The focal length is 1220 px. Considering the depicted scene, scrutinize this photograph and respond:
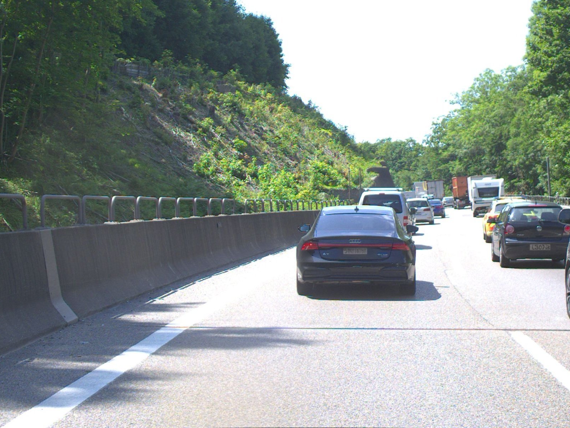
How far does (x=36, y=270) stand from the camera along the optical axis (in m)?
13.4

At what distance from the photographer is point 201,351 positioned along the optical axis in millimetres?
12181

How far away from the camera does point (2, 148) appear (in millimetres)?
58364

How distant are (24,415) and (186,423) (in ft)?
3.86

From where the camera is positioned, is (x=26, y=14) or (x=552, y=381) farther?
(x=26, y=14)

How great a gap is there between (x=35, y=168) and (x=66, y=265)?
4607 cm

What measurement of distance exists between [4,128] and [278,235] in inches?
1003

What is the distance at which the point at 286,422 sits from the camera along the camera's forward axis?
8.41 meters

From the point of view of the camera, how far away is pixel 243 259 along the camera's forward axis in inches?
1132

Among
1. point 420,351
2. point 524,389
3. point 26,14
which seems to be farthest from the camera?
point 26,14

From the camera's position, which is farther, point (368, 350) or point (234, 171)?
point (234, 171)

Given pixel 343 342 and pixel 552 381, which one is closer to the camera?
pixel 552 381

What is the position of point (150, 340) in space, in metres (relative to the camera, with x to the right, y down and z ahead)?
(-1.45, 1.35, 13.15)

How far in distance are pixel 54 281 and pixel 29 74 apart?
169 feet

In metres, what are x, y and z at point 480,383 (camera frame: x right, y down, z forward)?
(1.62, 1.39, 10.08)

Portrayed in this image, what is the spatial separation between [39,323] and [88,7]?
59752 millimetres

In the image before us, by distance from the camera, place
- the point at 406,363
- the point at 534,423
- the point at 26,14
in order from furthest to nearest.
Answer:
the point at 26,14 > the point at 406,363 > the point at 534,423

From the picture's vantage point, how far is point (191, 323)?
48.7 feet

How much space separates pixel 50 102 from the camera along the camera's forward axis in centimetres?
6476

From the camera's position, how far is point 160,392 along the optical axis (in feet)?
31.8

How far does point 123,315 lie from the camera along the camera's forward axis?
15709mm

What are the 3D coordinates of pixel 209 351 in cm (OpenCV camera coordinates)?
(-75, 136, 1220)

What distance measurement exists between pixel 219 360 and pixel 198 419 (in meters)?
3.00
